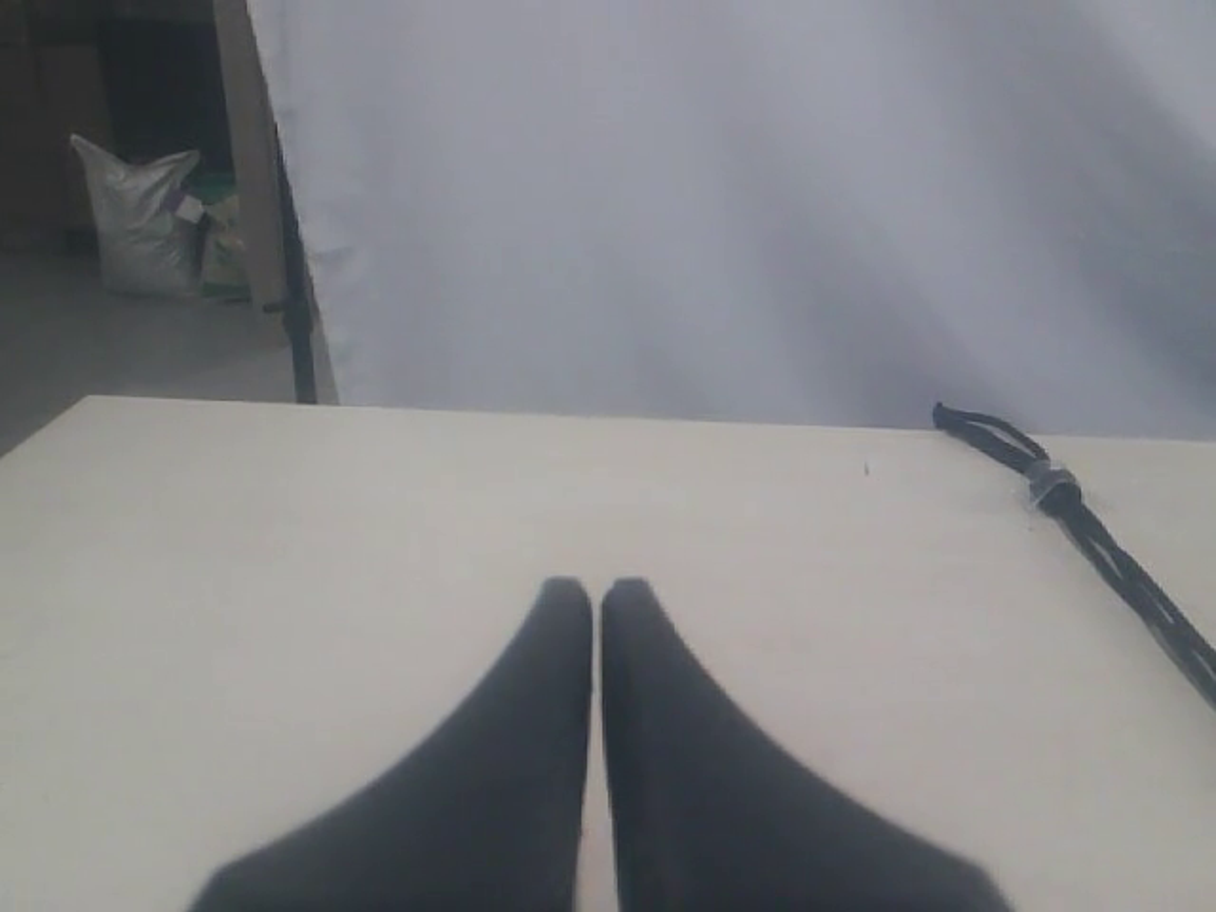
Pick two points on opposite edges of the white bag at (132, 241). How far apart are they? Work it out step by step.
Real span: about 41.6 cm
Edges: (132, 293), (134, 165)
Span in the image = sqrt((134 - 132)^2 + (293 - 165)^2) = 128 px
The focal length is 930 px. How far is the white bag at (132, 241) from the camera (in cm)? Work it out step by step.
Distance from the camera = focal length * real span / span in the image = 930 * 41.6 / 128 = 302.2 cm
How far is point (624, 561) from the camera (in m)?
0.551
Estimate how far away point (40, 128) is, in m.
3.278
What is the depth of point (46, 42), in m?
3.168
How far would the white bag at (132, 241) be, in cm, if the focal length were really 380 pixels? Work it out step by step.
Distance from the camera = focal length * real span / span in the image = 380 * 41.6 / 128 = 123.5 cm
